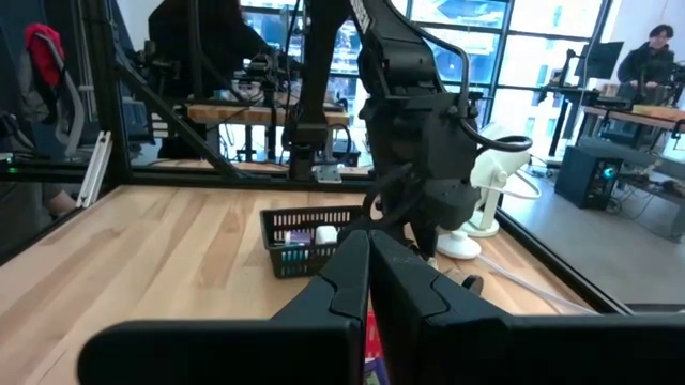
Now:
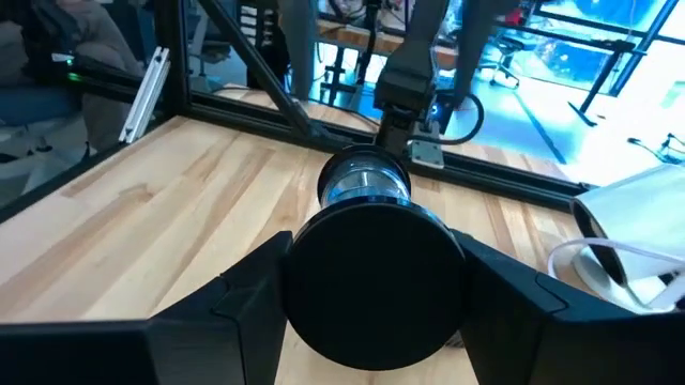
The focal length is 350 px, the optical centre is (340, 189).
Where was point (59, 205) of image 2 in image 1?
[43, 250]
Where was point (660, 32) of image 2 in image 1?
[499, 82]
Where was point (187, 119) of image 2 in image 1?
[131, 185]
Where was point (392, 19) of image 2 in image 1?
[288, 98]
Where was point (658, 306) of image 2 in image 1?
[486, 226]
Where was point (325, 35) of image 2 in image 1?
[233, 117]
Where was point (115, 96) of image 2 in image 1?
[58, 180]
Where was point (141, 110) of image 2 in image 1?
[93, 181]
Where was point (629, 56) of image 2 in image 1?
[483, 101]
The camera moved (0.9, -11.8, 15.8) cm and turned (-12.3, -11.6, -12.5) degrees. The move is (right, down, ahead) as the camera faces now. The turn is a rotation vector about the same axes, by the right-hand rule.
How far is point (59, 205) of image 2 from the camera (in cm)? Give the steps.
Match in image 1: (43, 250)
Lens distortion: small
Corrected for the turn = (43, 250) rotated by (12.3, 11.6, 12.5) degrees = (149, 121)
Shift in x = 149 - 59 = 90 px
Pixels from centre = 149 - 340 = -191 px
Depth = (focal length * move right - pixels from centre * move ahead) / shift = (350 * 0.9 - (-191) * 15.8) / 90 = (315 - (-3017.8)) / 90 = 3332.8 / 90 = 37.0 cm
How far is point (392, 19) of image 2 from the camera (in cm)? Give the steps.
Match in image 1: (288, 98)
Lens distortion: small
Corrected for the turn = (288, 98) rotated by (12.3, 11.6, 12.5) degrees = (389, 10)
Shift in y = 10 - 19 = -9 px, too small to triangulate
Depth by eye ≈ 143.9 cm
